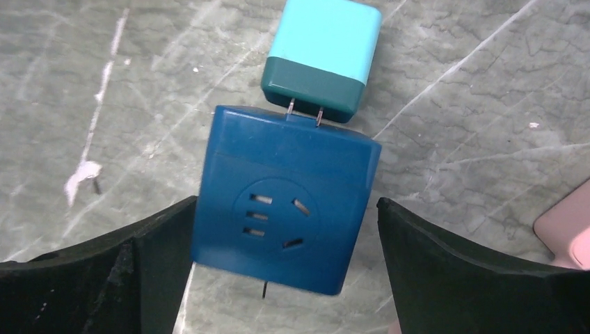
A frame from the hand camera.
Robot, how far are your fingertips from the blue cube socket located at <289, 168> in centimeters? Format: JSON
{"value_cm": 5.0}
